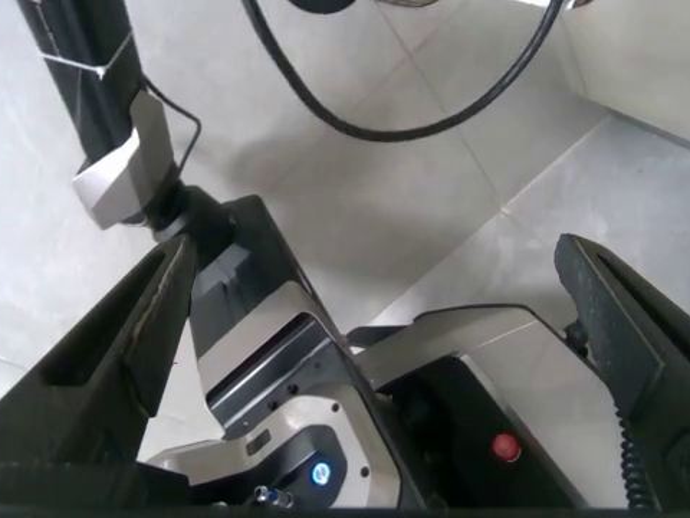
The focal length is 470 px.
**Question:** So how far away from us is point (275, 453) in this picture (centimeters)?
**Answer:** 42.1 centimeters

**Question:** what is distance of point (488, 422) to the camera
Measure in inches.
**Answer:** 21.7 inches

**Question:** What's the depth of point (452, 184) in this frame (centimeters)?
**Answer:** 87.9 centimeters

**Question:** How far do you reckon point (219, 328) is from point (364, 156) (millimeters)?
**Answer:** 390 millimeters

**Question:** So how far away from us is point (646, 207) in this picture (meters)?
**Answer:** 0.752 meters

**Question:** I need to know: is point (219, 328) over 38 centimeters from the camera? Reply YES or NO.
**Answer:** YES

